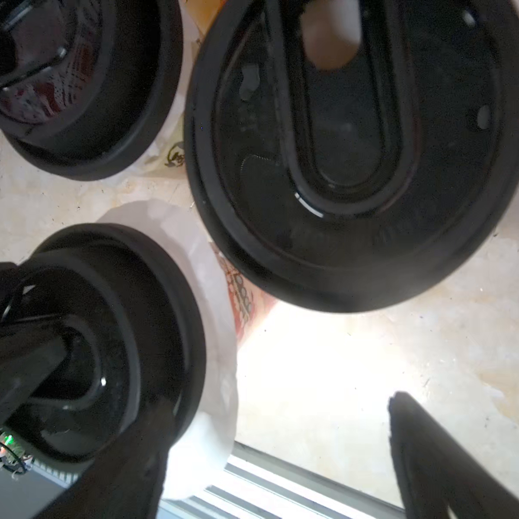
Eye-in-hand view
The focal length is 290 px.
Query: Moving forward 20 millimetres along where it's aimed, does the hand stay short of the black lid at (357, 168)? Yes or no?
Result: No.
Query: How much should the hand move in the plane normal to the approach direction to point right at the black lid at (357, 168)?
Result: Right: 19 millimetres / up: 74 millimetres.
